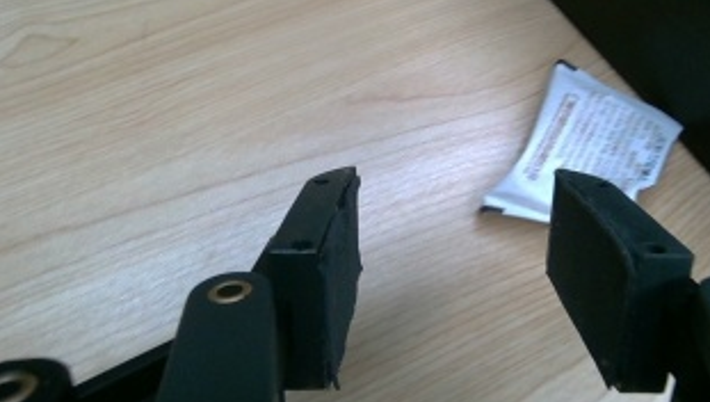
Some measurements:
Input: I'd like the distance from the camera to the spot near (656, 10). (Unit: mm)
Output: Maybe 144mm.
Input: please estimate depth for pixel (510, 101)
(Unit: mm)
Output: I'd say 163mm.
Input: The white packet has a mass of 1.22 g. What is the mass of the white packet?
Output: 1.22 g
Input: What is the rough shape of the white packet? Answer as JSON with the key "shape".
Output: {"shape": "rectangular"}
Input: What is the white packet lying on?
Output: a light wood-grain surface
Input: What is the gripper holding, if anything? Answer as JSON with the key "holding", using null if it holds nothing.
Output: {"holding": null}
